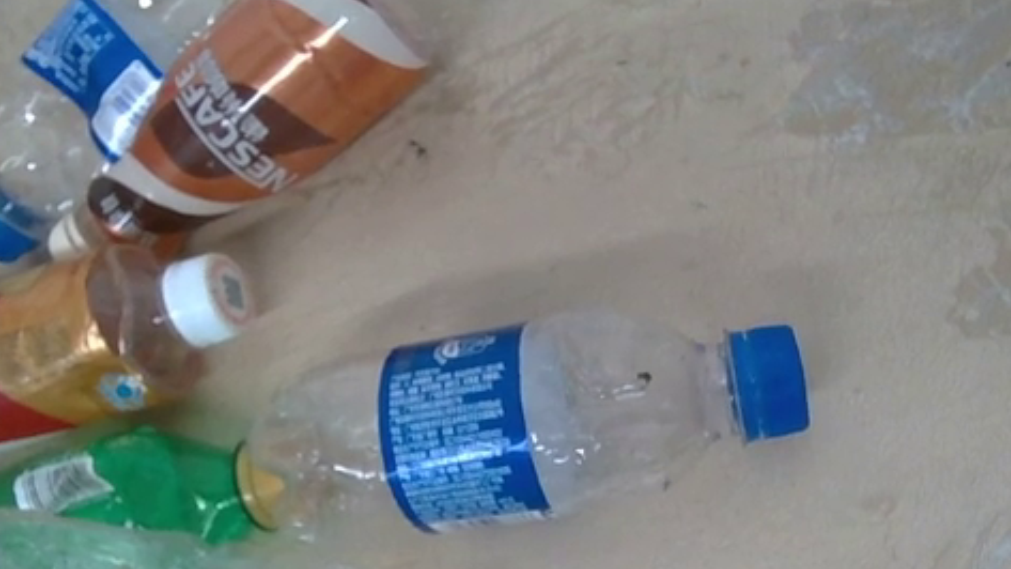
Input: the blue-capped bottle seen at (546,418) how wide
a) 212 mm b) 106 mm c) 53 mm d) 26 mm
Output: c
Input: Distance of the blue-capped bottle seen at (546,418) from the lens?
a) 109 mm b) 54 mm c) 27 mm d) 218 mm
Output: d
